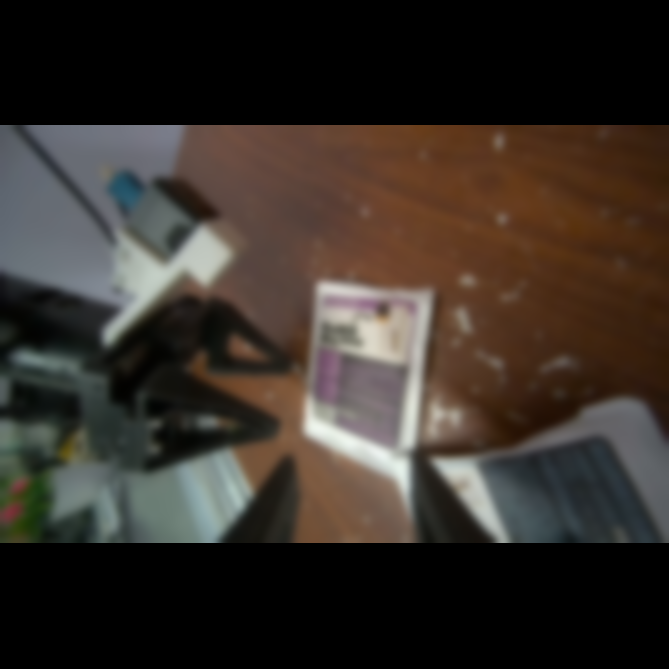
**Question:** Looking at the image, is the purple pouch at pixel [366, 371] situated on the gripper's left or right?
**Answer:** Hmm, right.

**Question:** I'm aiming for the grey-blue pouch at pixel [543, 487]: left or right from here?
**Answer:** Right!

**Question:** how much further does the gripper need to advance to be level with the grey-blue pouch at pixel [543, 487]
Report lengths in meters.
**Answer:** Around 0.010 meters forward.

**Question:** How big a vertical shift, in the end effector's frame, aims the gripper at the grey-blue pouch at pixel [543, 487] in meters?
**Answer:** Jog 0.027 meters down.

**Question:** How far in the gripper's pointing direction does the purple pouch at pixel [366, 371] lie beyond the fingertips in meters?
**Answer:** Around 0.088 meters forward.

